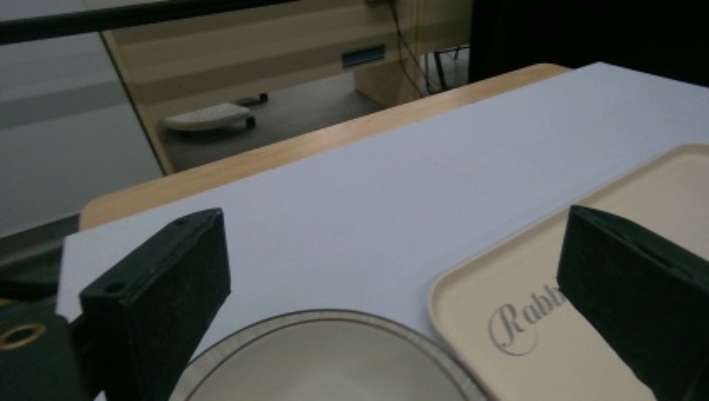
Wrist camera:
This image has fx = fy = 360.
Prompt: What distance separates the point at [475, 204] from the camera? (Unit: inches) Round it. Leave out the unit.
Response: 13

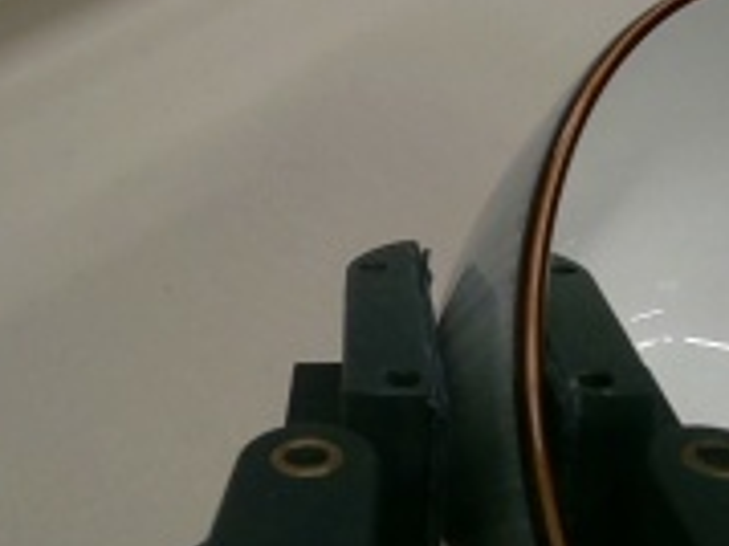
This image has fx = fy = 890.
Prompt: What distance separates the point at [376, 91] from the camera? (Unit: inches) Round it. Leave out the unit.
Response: 7

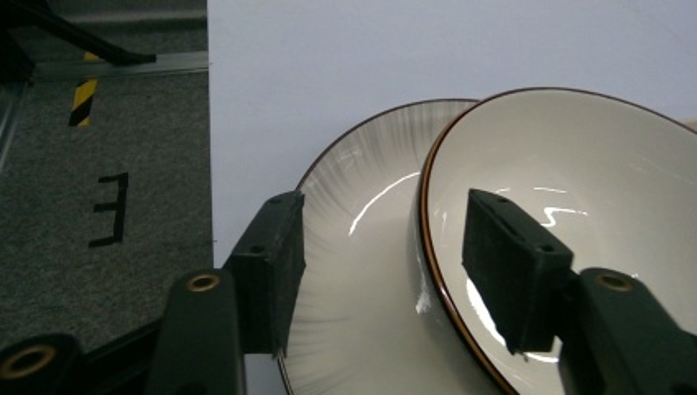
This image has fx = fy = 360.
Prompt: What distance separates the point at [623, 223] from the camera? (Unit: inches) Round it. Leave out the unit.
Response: 6

